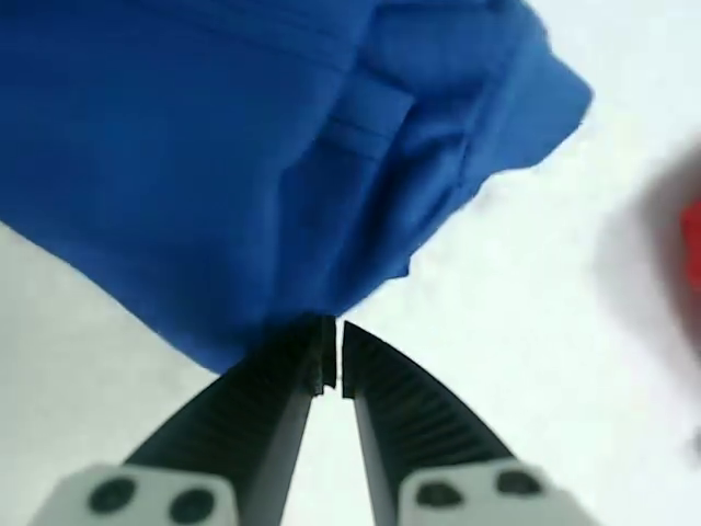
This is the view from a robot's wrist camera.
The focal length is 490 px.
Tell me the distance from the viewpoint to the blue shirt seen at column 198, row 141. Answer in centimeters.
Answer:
12.7
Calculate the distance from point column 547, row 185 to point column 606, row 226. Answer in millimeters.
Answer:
23
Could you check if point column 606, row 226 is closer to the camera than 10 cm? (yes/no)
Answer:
No
